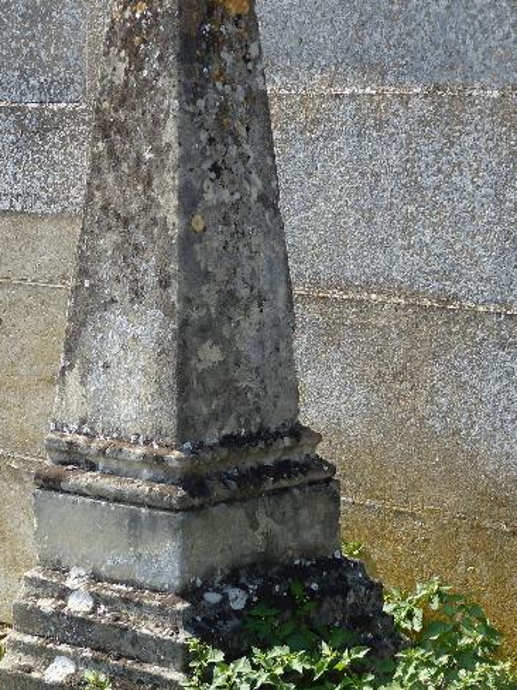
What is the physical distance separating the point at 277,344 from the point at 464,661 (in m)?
0.99

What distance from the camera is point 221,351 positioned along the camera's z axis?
13.5ft

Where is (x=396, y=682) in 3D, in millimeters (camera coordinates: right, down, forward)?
(343, 839, 3859)

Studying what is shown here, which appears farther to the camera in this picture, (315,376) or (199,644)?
(315,376)

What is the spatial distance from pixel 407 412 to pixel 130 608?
1.49 meters

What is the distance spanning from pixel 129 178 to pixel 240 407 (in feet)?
2.25

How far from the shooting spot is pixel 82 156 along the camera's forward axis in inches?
239

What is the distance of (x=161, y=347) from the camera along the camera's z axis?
407cm

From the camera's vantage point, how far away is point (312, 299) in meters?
5.46

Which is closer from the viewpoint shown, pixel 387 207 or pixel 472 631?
pixel 472 631

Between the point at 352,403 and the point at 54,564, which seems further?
the point at 352,403

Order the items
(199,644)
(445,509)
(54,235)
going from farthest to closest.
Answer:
(54,235) → (445,509) → (199,644)

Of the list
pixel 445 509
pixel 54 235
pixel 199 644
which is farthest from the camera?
pixel 54 235

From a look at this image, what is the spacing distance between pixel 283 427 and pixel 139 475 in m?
0.44

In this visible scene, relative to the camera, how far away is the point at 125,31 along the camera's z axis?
4.19m

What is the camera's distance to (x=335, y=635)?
4006 mm

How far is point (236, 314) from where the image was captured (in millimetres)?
4164

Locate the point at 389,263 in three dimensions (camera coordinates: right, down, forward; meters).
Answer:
(0.45, -0.28, 5.25)

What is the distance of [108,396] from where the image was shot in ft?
13.8

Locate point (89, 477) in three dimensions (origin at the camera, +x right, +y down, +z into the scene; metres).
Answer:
(-0.46, 0.36, 4.22)

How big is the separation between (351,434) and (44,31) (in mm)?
2147

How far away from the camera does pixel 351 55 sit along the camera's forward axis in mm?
5282

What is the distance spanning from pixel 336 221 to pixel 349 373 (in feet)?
1.76
